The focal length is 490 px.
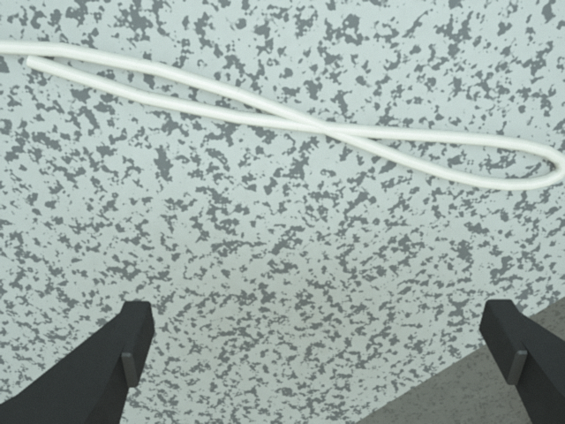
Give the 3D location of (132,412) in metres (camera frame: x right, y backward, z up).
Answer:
(-0.089, -0.291, -0.119)

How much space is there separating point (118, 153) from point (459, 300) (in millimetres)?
181

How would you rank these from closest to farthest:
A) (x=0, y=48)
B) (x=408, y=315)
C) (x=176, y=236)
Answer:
(x=0, y=48)
(x=176, y=236)
(x=408, y=315)

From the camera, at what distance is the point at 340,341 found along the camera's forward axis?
0.870ft

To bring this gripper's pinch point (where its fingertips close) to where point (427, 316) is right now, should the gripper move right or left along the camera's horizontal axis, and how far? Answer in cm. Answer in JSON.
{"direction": "right", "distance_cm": 6.8}

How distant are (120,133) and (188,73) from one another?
0.132ft

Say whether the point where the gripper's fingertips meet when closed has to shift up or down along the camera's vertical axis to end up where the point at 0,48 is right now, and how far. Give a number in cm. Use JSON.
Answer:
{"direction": "up", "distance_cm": 8.4}

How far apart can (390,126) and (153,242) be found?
0.12 meters

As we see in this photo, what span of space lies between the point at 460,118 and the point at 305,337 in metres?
0.14

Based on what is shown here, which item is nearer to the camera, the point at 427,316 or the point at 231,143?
the point at 231,143

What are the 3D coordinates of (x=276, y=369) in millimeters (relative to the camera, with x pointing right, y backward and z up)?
(-3, -275, -88)

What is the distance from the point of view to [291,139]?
0.672 feet

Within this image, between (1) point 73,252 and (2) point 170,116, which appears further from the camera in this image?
(1) point 73,252

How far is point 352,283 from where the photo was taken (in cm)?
24.5

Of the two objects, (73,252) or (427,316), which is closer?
(73,252)

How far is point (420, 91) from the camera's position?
196 millimetres

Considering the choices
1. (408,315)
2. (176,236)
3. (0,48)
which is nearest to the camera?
(0,48)

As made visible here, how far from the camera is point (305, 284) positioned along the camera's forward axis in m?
0.24

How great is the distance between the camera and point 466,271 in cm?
24.3

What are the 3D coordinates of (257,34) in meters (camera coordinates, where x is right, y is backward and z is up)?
(-0.009, -0.183, 0.066)

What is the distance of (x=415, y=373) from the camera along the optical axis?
0.28m

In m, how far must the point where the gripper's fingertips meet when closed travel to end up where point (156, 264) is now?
0.14

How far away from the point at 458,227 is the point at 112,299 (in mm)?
173

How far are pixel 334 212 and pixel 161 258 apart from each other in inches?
3.35

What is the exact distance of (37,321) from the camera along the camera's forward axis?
253 mm

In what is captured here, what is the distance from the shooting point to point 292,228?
0.23m

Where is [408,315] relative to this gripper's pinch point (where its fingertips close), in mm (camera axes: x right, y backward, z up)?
(57, -139, -29)
